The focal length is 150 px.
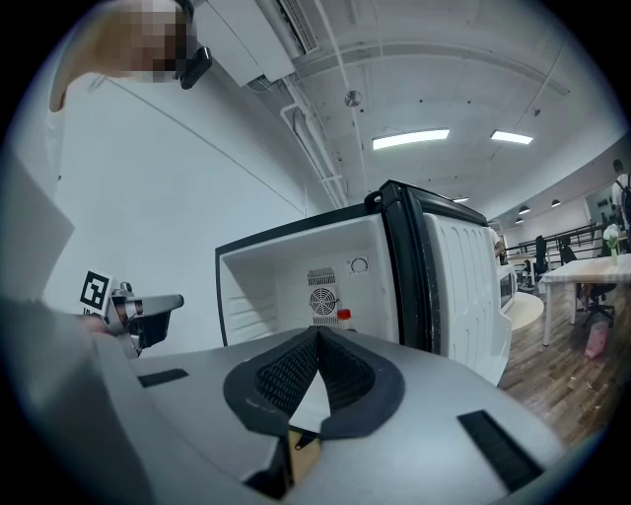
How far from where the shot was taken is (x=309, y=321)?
1.491 feet

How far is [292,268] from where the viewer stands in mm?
497

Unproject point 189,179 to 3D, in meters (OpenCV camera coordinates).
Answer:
(-0.774, -0.449, 0.690)

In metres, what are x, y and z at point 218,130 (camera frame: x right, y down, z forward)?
(-0.792, -0.981, 0.867)

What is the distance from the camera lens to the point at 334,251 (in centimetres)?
40.4

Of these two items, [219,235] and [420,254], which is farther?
[219,235]

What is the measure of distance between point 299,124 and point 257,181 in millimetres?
846

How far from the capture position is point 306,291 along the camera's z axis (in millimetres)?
469

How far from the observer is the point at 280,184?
176.9cm

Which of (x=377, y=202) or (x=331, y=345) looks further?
(x=377, y=202)

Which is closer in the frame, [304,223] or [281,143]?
[304,223]

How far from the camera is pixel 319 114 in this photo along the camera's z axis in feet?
6.37

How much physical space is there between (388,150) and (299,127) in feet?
7.81

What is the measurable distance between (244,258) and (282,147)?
2.25 meters

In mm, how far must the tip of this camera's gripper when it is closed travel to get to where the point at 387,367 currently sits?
65

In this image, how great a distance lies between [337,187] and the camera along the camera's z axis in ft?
9.20

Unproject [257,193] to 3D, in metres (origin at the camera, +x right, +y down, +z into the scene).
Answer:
(-0.573, -0.570, 1.335)

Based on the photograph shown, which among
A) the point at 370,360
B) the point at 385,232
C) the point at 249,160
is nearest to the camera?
the point at 370,360

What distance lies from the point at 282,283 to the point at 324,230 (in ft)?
1.08

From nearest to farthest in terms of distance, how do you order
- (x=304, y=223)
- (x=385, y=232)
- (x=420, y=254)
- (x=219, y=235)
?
(x=420, y=254), (x=385, y=232), (x=304, y=223), (x=219, y=235)

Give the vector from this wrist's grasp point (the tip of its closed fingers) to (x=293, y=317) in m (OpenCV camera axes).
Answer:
(-0.072, 0.165, 0.369)

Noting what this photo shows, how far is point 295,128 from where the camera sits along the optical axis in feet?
4.59

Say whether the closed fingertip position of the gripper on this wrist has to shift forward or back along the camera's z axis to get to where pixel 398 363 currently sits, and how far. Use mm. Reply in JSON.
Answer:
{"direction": "back", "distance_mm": 49}

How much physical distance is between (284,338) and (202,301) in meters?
0.91

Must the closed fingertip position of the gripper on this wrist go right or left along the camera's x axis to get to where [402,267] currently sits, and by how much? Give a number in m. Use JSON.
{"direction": "right", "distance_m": 0.107}

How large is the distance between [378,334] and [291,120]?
205.9cm

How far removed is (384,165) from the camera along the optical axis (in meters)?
3.23
